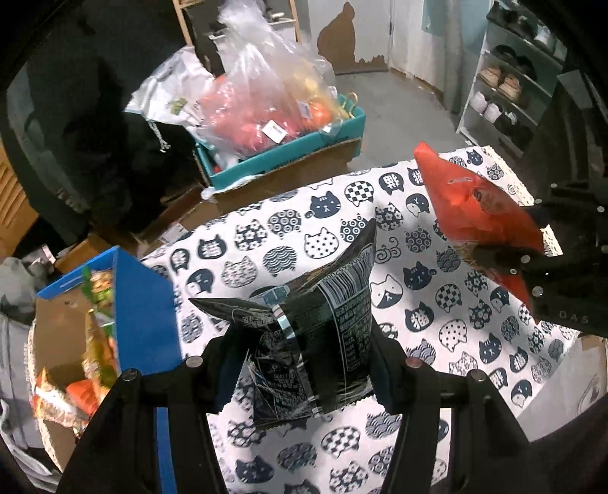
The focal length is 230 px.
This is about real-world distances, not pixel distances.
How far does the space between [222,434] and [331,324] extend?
0.704 feet

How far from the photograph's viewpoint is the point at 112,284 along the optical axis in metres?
0.159

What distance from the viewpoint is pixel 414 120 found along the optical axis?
96.6cm

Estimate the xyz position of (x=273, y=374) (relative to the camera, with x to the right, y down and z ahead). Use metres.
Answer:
(-0.012, 0.050, 0.089)

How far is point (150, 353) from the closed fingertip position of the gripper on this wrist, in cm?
16.2

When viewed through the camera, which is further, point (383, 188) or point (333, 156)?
point (333, 156)

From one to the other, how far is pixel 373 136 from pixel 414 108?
1.535ft

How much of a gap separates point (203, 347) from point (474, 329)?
327 mm

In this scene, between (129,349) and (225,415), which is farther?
(225,415)

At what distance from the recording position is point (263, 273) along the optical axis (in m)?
0.271

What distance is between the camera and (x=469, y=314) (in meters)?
0.234

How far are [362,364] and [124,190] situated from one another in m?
0.566

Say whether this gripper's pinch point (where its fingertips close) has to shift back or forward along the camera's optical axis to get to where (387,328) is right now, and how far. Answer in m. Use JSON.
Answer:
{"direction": "forward", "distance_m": 0.112}

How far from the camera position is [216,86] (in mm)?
390

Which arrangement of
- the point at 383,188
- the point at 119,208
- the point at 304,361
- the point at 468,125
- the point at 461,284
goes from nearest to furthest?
1. the point at 304,361
2. the point at 461,284
3. the point at 383,188
4. the point at 119,208
5. the point at 468,125

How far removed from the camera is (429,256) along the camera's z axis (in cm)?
27.3

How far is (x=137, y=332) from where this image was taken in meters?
0.166

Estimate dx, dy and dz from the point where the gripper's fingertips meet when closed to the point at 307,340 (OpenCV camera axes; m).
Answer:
(0.002, -0.006, -0.055)

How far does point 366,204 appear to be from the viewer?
0.973 feet

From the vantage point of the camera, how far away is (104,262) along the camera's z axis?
0.178 meters

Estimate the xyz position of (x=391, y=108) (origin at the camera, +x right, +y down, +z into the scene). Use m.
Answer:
(0.488, -0.812, 1.024)

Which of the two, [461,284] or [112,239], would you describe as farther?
[112,239]

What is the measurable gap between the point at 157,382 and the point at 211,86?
1.875ft

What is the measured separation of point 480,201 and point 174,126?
1.693 feet

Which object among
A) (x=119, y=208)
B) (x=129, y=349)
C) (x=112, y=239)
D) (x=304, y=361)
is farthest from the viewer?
(x=112, y=239)

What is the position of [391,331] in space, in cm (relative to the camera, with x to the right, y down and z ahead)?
(10.0, 8.5, 24.0)

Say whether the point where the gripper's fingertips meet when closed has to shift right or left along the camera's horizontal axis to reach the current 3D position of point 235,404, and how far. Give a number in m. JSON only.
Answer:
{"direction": "left", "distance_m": 0.069}
